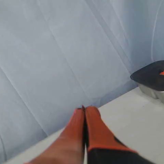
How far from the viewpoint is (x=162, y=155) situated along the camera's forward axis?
37.3 centimetres

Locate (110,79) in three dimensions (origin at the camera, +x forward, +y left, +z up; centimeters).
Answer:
(75.2, -12.8, 1.2)

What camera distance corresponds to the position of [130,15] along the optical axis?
691 mm

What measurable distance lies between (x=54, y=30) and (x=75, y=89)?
0.866ft

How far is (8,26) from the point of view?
2.121 ft

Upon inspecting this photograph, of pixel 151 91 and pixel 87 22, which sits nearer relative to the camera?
pixel 151 91

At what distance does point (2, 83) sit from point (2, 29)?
0.21 metres

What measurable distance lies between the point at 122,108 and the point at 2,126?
0.51 m

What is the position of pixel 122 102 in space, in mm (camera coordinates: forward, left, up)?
(671, -159, -82)

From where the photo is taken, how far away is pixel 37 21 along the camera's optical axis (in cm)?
65.3

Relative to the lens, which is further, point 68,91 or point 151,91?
point 68,91

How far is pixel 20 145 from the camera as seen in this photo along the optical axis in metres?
0.77

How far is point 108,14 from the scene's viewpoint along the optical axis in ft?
2.23

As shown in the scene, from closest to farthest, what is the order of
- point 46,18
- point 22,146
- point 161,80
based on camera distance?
point 161,80 → point 46,18 → point 22,146

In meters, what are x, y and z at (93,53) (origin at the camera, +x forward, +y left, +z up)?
(0.714, -0.049, 0.122)

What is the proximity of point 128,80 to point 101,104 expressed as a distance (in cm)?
16.5

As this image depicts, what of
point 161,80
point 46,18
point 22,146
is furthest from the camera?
point 22,146

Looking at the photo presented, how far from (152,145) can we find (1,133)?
0.62m

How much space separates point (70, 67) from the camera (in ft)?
2.35

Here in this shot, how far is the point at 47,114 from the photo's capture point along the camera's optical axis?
756 mm

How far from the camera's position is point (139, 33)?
0.72 meters

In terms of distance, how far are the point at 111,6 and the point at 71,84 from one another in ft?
1.19

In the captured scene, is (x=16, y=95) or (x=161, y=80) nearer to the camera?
(x=161, y=80)
